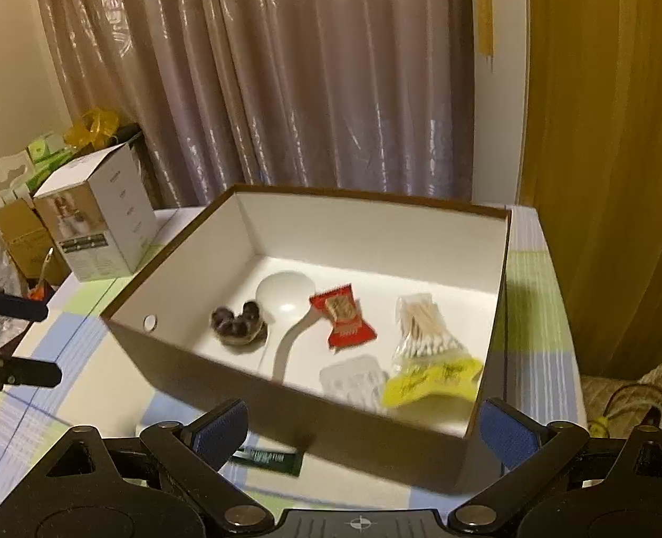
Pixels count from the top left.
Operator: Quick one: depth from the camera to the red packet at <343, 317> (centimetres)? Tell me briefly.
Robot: It's about 40.5 cm away.
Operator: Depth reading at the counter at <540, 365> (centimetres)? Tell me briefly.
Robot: Looks like 34.3 cm.
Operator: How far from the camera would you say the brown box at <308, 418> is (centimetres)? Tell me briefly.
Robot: Looks like 25.7 cm.
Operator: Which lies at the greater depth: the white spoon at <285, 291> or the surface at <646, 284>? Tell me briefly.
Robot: The surface at <646, 284> is more distant.
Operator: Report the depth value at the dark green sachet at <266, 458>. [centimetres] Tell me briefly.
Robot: It's about 32.0 cm away.
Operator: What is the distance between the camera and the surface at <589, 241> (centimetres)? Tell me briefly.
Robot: It's roughly 56.2 cm from the lens.
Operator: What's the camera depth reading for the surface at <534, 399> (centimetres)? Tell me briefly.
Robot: It's 31.7 cm away.
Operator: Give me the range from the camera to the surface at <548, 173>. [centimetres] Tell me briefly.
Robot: Close to 51.6 cm.
